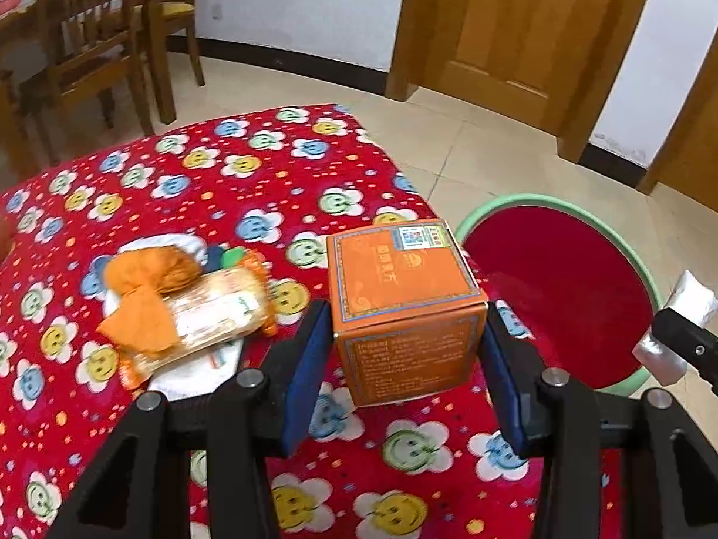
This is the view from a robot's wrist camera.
the orange box at (407, 300) is the destination; in depth from the camera, the white plastic packet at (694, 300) goes closer
the way the white plastic packet has to move sideways to be horizontally centred in the shot: left.
The horizontal direction the orange box at (407, 300) must move in the image to reach the white plastic packet is right.
